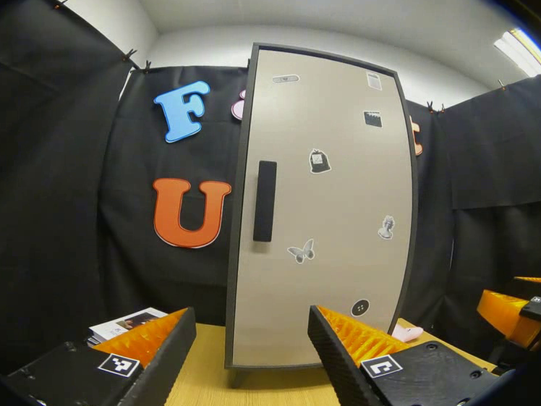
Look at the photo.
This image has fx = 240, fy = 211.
**Question:** Where in the image do you see the cabinet door, and how far from the camera (in centimeters)? Don't guess: give 'none' if it isn't shown.
**Answer:** (322, 214), 40 centimeters

**Question:** Next, the distance between the spot at pixel (73, 156) and the spot at pixel (164, 198). Roughly is fine. Use a full sentence.
**Answer:** From the spot at pixel (73, 156) to the spot at pixel (164, 198) it is 42 centimeters.

